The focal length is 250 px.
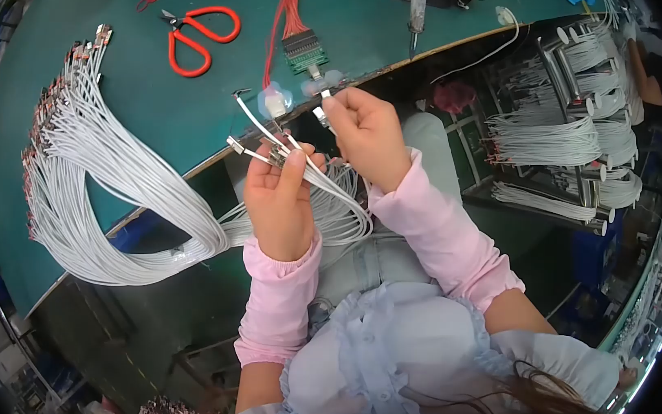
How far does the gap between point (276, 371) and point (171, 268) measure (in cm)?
23.4

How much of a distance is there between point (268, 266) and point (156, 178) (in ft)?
0.511

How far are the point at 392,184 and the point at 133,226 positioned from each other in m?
1.044

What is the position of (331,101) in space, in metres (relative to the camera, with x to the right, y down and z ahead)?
(0.001, -0.094, 0.208)

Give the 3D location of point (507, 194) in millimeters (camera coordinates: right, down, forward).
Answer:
(625, -34, 723)

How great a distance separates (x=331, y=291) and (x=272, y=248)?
170 millimetres

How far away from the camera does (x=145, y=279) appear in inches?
12.36

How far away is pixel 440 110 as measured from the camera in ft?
3.220

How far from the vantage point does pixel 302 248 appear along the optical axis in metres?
0.244

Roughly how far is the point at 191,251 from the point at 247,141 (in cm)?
22.7

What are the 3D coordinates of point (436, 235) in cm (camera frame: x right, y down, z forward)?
(11.2, 3.1, 24.7)

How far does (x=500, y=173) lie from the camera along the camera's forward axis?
105.5 cm

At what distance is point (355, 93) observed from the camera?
206 mm

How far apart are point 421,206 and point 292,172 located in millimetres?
122

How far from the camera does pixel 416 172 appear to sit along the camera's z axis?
0.218m

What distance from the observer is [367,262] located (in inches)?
14.02

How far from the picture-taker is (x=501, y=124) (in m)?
0.728

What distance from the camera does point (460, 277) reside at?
26.4cm
